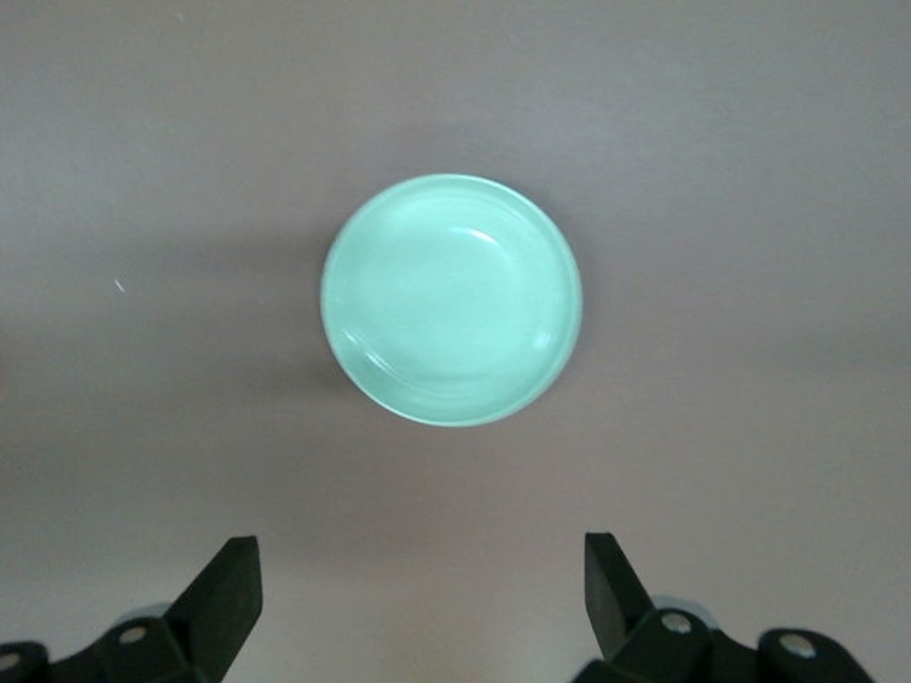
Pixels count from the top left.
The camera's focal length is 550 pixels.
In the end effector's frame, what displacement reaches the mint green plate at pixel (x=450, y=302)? right: 0.3 in, up: 2.4 in and forward: 11.4 in
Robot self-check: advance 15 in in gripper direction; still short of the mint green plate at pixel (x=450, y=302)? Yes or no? no
